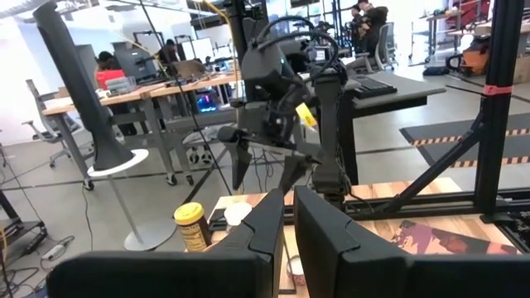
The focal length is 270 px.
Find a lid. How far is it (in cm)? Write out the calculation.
Pixel: (188, 214)
Opposite edges: (175, 218), (203, 208)
Size in pixels = sqrt((203 - 175)^2 + (218 - 208)^2) = 30 px
True size ≈ 4.9 cm
Depth = focal length * true size / size in pixels = 270 * 4.9 / 30 = 44.1 cm
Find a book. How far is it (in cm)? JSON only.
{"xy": [418, 238], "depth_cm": 62.3}
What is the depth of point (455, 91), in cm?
390.9
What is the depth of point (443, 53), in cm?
456.4
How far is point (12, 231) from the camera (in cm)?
216.7
